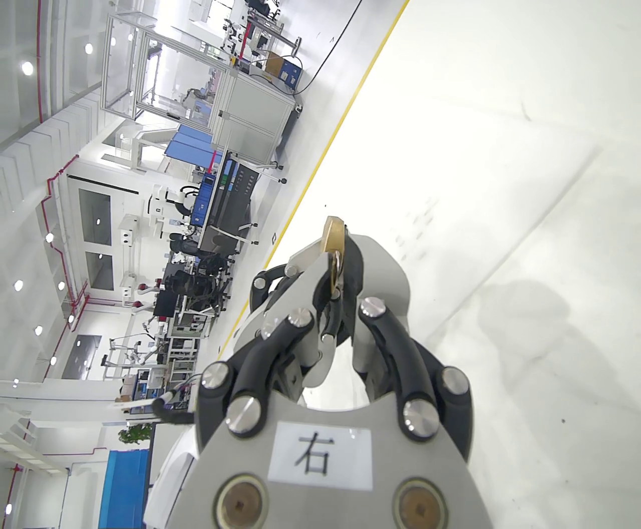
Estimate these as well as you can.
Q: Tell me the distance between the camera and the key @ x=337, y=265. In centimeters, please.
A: 12.0 cm
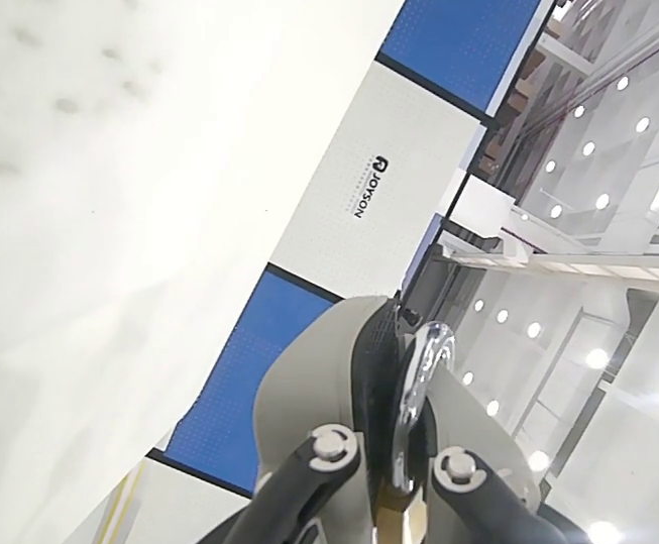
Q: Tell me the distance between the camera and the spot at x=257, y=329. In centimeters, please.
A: 323.5 cm
